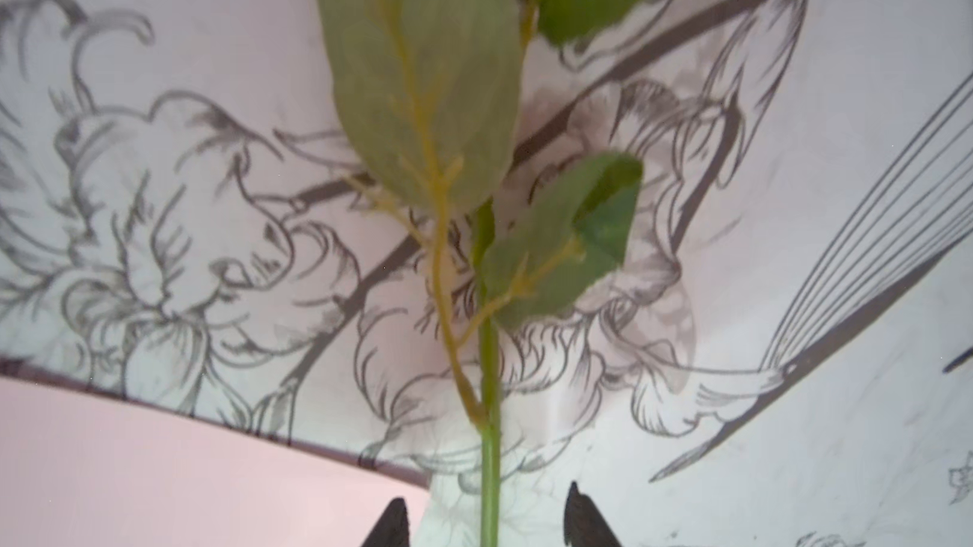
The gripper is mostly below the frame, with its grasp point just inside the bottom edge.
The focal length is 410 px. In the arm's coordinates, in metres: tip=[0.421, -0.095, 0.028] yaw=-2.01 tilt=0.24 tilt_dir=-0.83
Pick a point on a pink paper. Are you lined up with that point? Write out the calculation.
Pink paper: pixel (124, 531)
Spot straight below the gripper: (478, 474)
Error right in the image: about -0.091 m
Error up in the image: about -0.009 m
Image right, in the arm's axes = (cos(yaw), sin(yaw)) = (cos(-2.01), sin(-2.01)) = (-0.425, -0.905)
Image up, in the arm's axes = (-sin(yaw), cos(yaw)) = (0.905, -0.425)
Move = error right * image right + error up * image up = -0.091 * (-0.425, -0.905) + (-0.009) * (0.905, -0.425) = (0.031, 0.086) m
Goal = tip + move = (0.421, -0.095) + (0.031, 0.086) = (0.452, -0.009) m
Distance to move = sqrt(0.031^2 + 0.086^2) = 0.091 m
Lined up (within 0.02 m)? 0.091 >= 0.02, so no
